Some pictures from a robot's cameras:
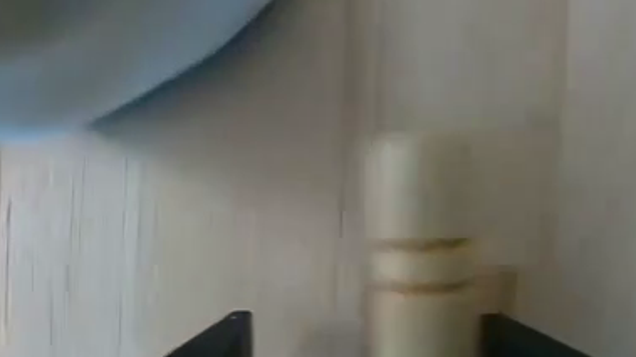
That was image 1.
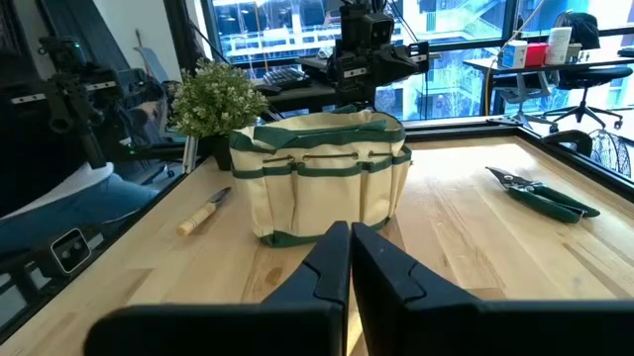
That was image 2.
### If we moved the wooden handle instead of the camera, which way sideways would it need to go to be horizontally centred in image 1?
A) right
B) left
B) left

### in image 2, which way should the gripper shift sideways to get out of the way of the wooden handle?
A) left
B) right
B) right

